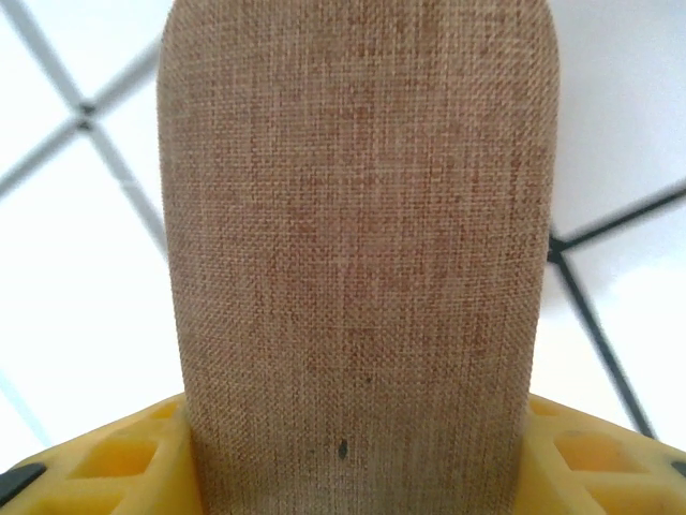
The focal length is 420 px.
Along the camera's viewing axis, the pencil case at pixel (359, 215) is 2.4 in out.
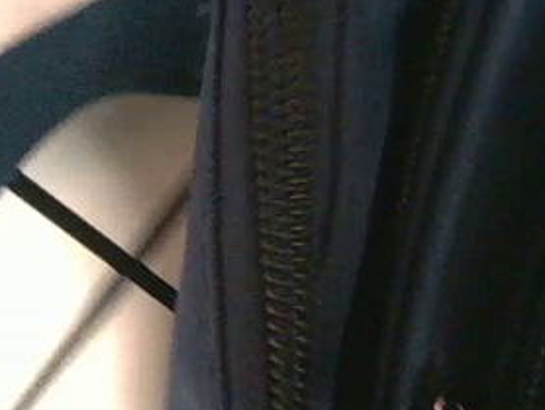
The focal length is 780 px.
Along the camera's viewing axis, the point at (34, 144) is 5.4 in out.
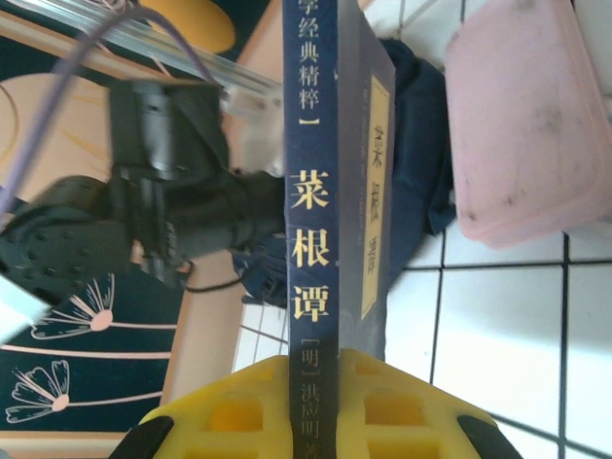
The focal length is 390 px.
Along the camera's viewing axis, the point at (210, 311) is 30.4 in out.
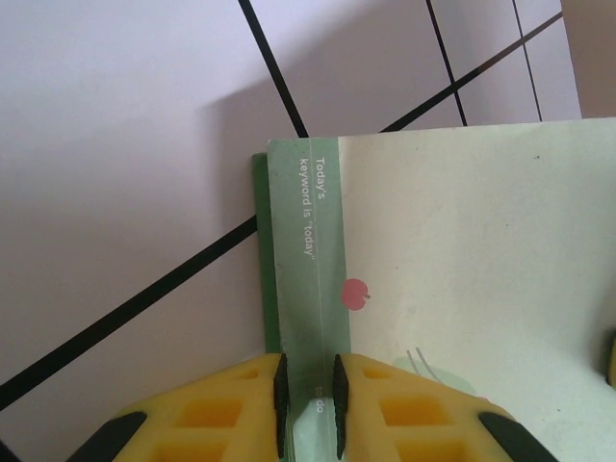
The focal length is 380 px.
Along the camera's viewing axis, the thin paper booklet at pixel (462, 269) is 3.8 in out.
